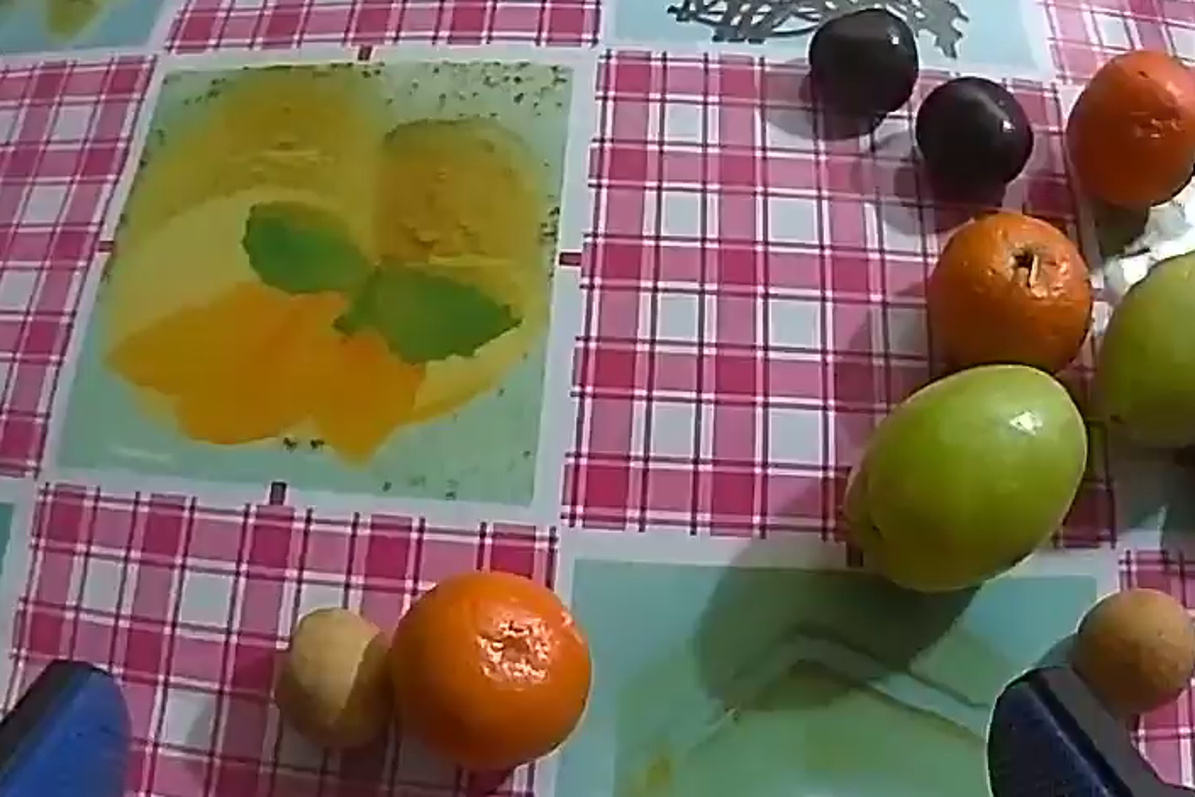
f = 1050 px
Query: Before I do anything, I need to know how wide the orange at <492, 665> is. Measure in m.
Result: Approximately 0.035 metres
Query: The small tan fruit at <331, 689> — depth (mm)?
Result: Approximately 181 millimetres
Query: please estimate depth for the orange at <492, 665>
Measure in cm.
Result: Approximately 17.1 centimetres
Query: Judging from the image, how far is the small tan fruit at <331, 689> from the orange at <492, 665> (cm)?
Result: Approximately 3.3 centimetres
